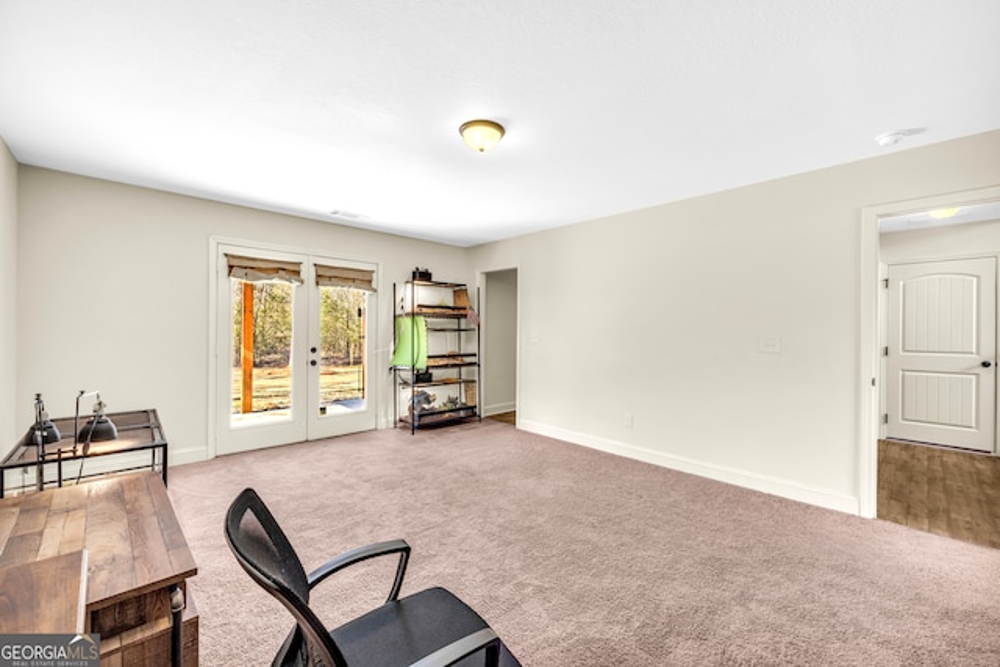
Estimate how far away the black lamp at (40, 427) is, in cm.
221.1
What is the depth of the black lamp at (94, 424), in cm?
230.7
